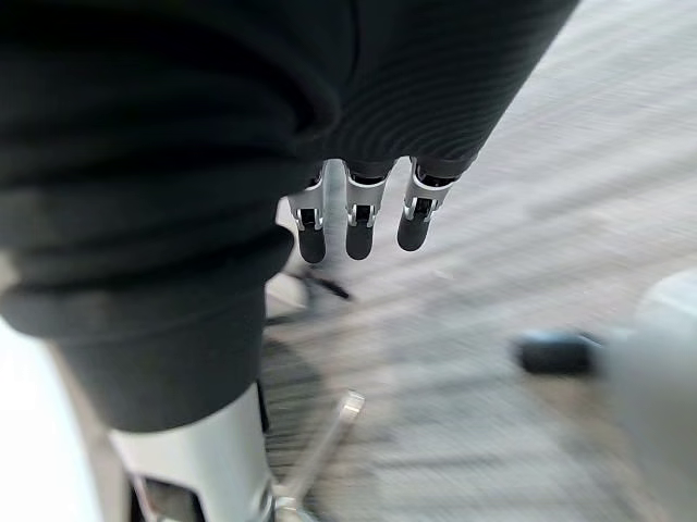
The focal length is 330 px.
the surface at column 513, row 250 observed depth - 58.8 cm
farther from viewpoint the surface at column 40, row 335 vs the surface at column 553, row 338 - the surface at column 553, row 338
camera-to-surface at column 559, row 128 distance - 59.7 cm
range the surface at column 626, row 307 to the surface at column 383, row 92 - 60.3 cm
sensor-to-surface at column 461, row 451 distance - 55.8 cm
the surface at column 626, row 307 z-depth - 48.6 cm
camera depth of the surface at column 383, row 92 - 5.9 cm
